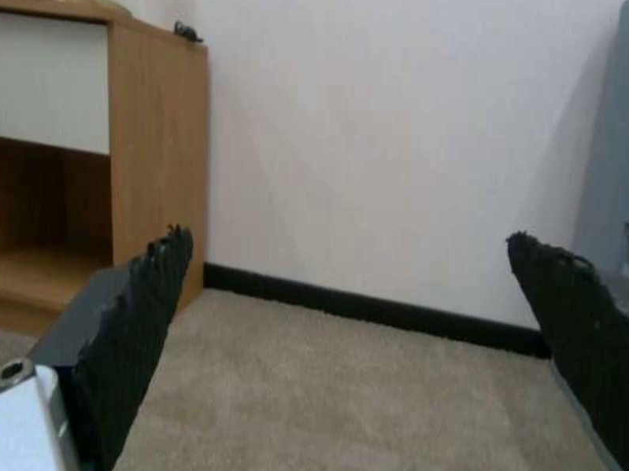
- Where along the depth axis is point (484, 348), counting from the camera?
Options: 86.4 cm | 46.5 cm | 25.0 cm | 160.9 cm
- 86.4 cm
- Who's closer to the camera, point (252, 199) or point (412, 368)?
Options: point (412, 368) | point (252, 199)
- point (412, 368)
- which one is more distant point (536, 255) or point (127, 144)
Options: point (127, 144) | point (536, 255)
- point (127, 144)
- Please identify which of point (479, 104) and point (109, 212) is nearest the camera.
Options: point (479, 104) | point (109, 212)
- point (479, 104)
